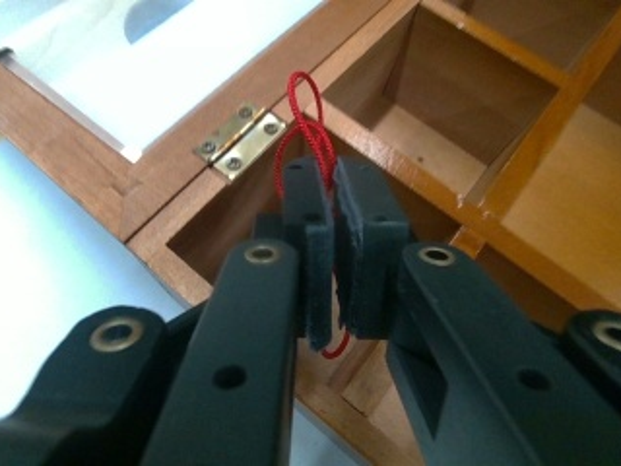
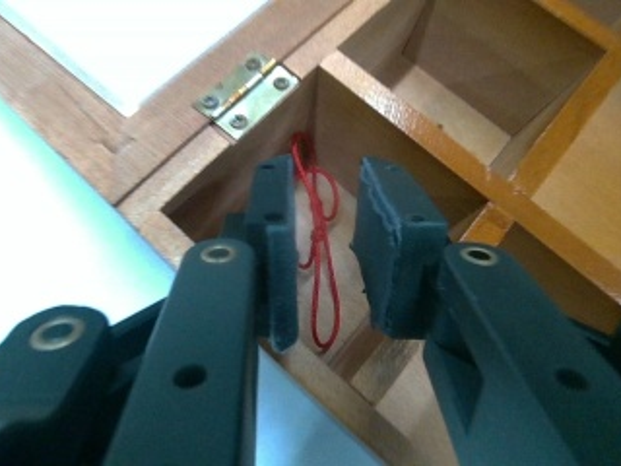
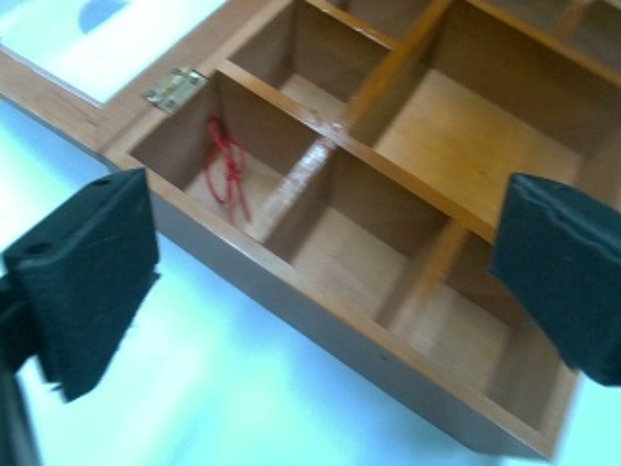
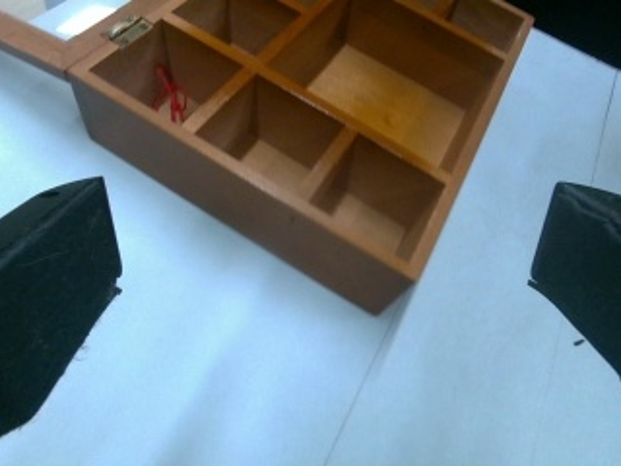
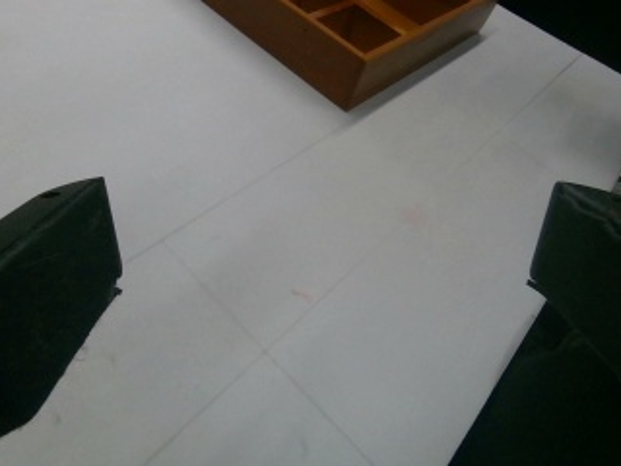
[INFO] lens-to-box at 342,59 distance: 335mm
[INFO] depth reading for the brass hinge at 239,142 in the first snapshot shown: 120mm
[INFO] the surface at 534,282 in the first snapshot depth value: 113mm
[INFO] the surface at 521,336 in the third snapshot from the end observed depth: 196mm
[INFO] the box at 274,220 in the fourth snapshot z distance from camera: 206mm
